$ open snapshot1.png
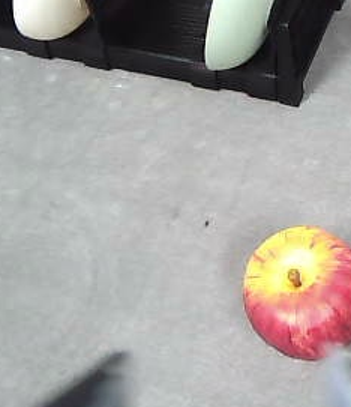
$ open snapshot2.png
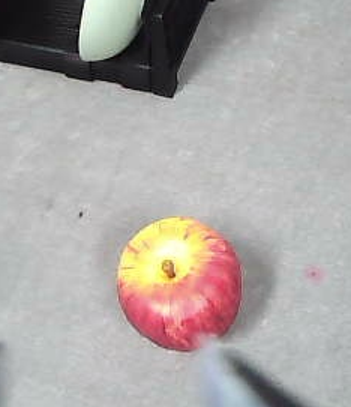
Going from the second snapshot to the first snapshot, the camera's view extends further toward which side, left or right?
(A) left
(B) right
A
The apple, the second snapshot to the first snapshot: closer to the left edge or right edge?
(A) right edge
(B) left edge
A
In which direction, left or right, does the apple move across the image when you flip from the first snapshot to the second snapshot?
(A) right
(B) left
B
